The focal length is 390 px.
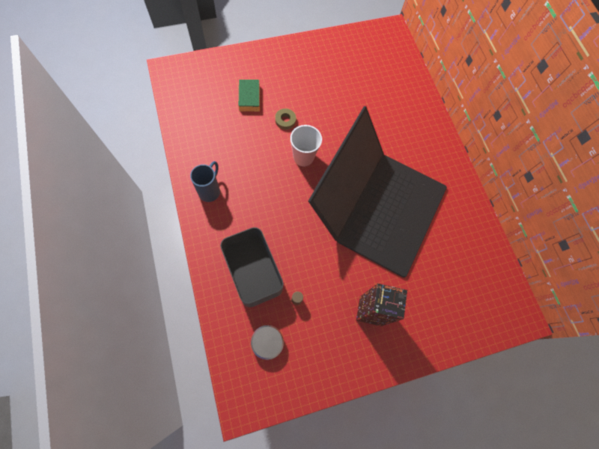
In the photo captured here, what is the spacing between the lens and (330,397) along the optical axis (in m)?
1.01

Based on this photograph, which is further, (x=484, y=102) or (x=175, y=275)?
(x=175, y=275)

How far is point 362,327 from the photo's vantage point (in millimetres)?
1068

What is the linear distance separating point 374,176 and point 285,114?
1.150 ft

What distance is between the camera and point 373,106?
4.288ft

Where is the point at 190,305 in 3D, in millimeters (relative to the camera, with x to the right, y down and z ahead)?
(-553, 412, 1981)

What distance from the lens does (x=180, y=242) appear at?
208.5 centimetres

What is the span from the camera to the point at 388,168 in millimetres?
1220

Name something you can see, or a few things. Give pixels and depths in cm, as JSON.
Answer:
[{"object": "mug", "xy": [204, 178], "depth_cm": 114.9}, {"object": "can", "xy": [267, 342], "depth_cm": 100.7}, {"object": "cup", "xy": [305, 143], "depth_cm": 120.9}, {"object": "box", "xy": [382, 305], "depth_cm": 88.7}]

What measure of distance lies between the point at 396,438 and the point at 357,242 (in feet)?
4.01

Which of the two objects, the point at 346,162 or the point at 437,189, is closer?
the point at 346,162

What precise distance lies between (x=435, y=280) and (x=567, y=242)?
33.4 cm

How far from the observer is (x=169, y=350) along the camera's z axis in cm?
190.1

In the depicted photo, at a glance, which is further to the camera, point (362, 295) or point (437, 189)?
point (437, 189)

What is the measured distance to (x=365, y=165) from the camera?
3.792ft

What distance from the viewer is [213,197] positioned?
1.14m

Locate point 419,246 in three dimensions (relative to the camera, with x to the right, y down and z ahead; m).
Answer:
(0.352, 0.065, 1.142)

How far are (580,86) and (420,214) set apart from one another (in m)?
0.49
